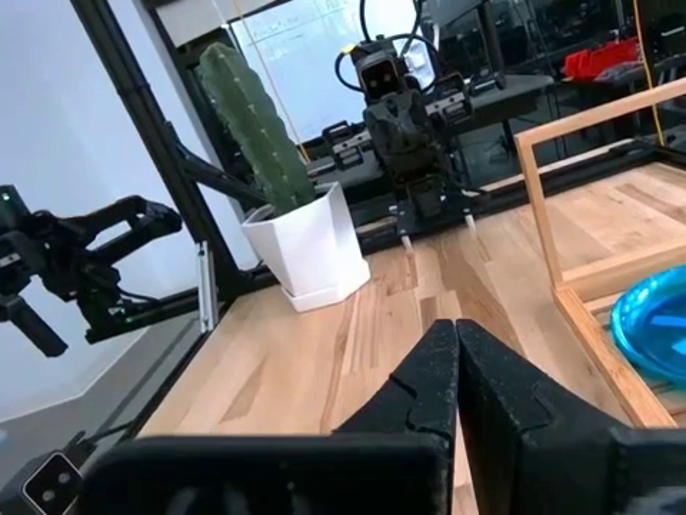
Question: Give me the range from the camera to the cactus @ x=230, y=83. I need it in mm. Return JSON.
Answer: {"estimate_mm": 556}

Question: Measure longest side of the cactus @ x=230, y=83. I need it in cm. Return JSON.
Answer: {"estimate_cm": 21.6}

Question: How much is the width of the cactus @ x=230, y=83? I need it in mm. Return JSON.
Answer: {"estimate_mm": 61}

